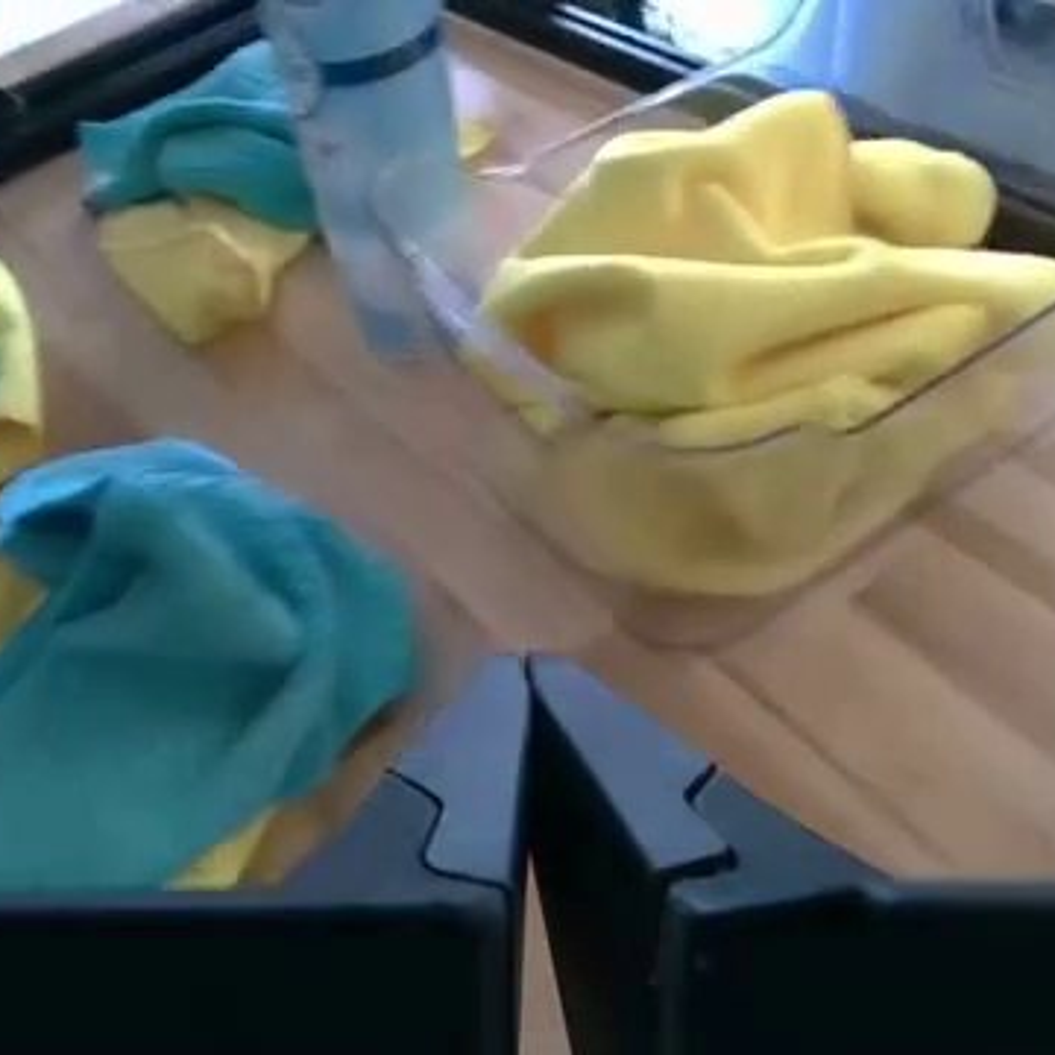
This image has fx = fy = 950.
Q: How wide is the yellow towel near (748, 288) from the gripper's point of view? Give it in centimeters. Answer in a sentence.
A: The true width of the yellow towel near (748, 288) is 20.8 cm.
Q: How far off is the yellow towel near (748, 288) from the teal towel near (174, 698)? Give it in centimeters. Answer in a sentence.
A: The distance separating the teal towel near (174, 698) and the yellow towel near (748, 288) is roughly 19.1 cm.
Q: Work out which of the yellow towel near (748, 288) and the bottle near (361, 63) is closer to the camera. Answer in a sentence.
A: In the depth comparison of the yellow towel near (748, 288) and the bottle near (361, 63), the closer one is the yellow towel.
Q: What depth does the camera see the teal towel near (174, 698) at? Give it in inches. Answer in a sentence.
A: From where the picture was taken, the teal towel near (174, 698) is about 9.9 in away.
